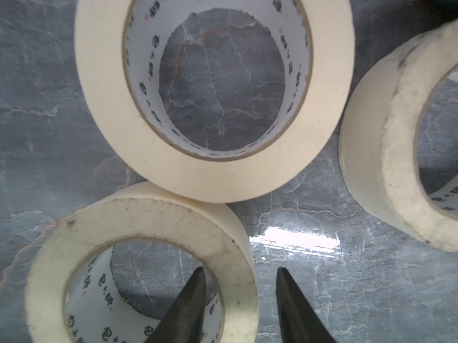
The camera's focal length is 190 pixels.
[request] If the gripper shifted slightly left, as seen from its camera, would its distance to the roll beneath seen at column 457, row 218 become smaller or larger?
[reply] Larger.
[request] Starting at the top roll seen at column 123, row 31 in the picture, which direction, right or left, leads horizontally to the roll beneath?
[reply] Right.
[request] In top-left-origin pixel coordinates, is the y of the roll beneath minus the y of the top roll positive or negative?
[reply] Positive.
